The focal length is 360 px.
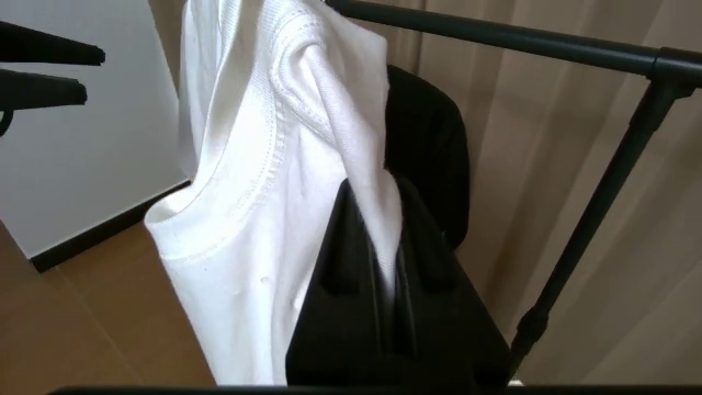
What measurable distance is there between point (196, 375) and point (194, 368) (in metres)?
0.031

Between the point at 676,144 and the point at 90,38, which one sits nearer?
the point at 676,144

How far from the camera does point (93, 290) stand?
1465 millimetres

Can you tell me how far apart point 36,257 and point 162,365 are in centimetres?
80.3

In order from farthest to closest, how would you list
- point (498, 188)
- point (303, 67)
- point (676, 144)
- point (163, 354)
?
point (163, 354), point (498, 188), point (676, 144), point (303, 67)

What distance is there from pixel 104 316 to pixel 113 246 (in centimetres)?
40.0

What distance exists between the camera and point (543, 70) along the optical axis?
0.625 m

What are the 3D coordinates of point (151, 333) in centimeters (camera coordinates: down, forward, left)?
(50.0, 131.5, 74.3)

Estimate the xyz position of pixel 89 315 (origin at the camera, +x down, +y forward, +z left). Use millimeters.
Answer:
(454, 1370, 1024)

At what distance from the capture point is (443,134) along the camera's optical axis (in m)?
0.596

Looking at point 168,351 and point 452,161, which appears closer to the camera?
point 452,161

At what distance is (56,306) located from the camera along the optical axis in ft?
4.592

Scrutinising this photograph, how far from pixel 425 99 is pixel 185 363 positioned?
120.0cm

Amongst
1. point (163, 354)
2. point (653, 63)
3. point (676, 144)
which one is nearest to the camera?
point (653, 63)

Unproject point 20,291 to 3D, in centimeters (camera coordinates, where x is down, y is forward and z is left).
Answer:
(38.1, 145.5, 138.1)

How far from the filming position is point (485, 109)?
0.735 metres

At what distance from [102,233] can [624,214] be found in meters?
1.961

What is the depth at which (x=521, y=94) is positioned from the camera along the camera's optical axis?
2.208ft

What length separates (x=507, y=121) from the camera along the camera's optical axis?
724 mm

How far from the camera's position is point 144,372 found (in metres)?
1.199

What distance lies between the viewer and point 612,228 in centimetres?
74.1

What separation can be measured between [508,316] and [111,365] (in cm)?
135.6

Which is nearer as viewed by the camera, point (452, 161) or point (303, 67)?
point (303, 67)
